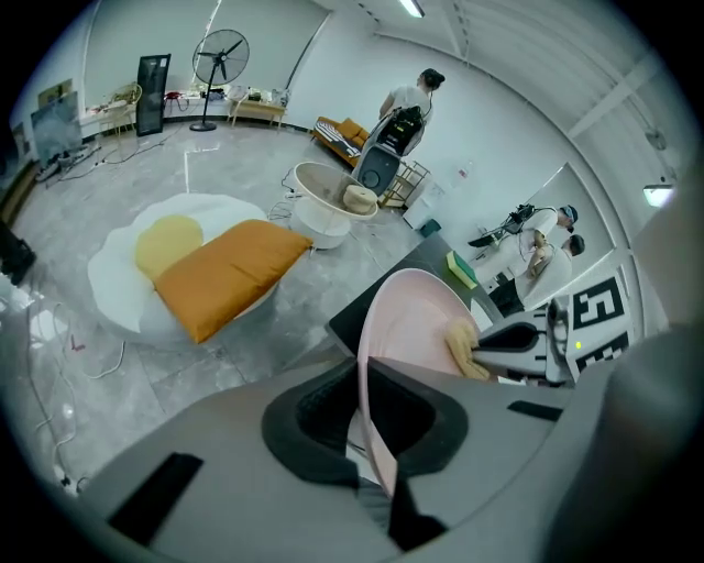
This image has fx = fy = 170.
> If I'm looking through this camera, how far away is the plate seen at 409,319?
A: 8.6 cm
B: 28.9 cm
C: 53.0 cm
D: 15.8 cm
D
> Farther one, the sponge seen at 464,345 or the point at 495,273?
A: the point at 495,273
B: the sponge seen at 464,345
A
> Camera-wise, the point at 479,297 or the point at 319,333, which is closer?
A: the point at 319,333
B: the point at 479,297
B
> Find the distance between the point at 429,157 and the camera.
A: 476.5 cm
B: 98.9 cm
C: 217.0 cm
C
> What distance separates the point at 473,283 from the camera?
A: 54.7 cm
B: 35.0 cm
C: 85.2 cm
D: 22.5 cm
B
